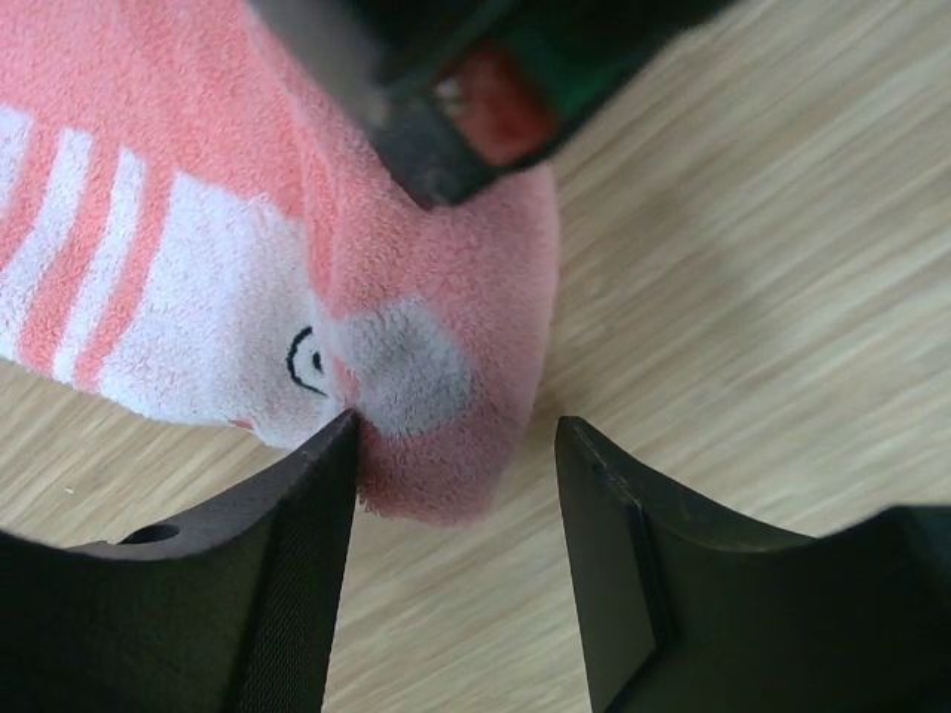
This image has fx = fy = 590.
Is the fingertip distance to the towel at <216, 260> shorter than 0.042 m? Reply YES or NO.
NO
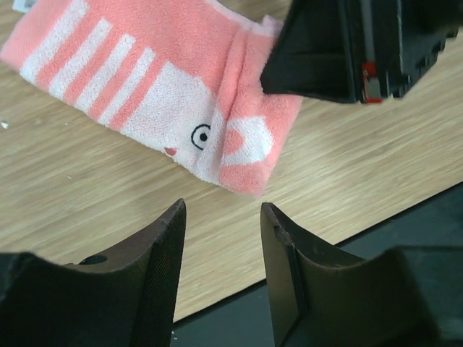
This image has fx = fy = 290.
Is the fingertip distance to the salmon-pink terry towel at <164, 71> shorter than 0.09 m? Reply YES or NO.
NO
